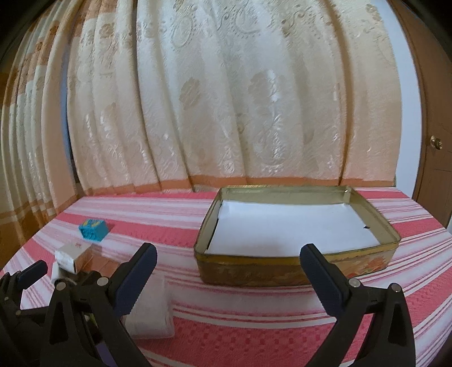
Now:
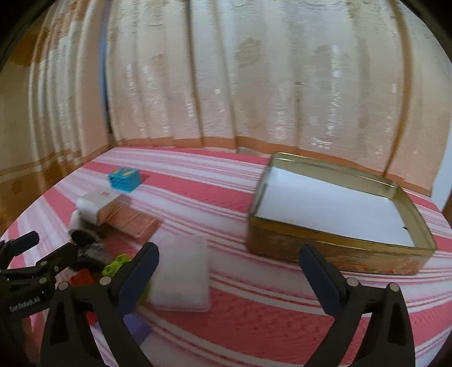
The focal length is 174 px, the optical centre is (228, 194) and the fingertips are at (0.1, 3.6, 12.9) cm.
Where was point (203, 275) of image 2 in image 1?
[167, 308]
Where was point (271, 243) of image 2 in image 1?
[220, 273]
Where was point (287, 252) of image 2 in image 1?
[236, 279]
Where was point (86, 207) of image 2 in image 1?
[63, 258]
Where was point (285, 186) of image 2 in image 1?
[237, 217]
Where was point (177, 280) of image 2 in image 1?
[144, 313]
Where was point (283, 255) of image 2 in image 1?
[234, 282]
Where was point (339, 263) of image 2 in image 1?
[290, 280]
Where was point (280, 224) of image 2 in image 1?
[222, 256]
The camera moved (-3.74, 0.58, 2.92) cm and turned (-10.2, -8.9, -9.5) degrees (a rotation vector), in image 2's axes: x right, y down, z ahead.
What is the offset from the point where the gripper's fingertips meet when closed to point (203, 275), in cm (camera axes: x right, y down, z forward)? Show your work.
In image 1: (167, 308)
Lens distortion: too large to triangulate
Estimated depth ~ 15.1 cm
Right of the camera ~ -2.3 cm
Down from the camera ~ 7.7 cm
Offset = (right, down, depth) - fingertips = (-2.3, 7.7, 15.1) - (0.1, 3.6, 12.9) = (-2.4, 4.1, 2.2) cm
Is that point where the fingertips would close? no
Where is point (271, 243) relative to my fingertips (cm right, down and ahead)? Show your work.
In image 1: (220, 273)
Lens distortion: too large to triangulate
Estimated depth ~ 17.0 cm
Right of the camera ~ 4.4 cm
Down from the camera ~ 5.0 cm
Offset = (right, down, depth) - fingertips = (4.4, 5.0, 17.0) - (0.1, 3.6, 12.9) = (4.3, 1.4, 4.1) cm
Is that point where the fingertips would close? no
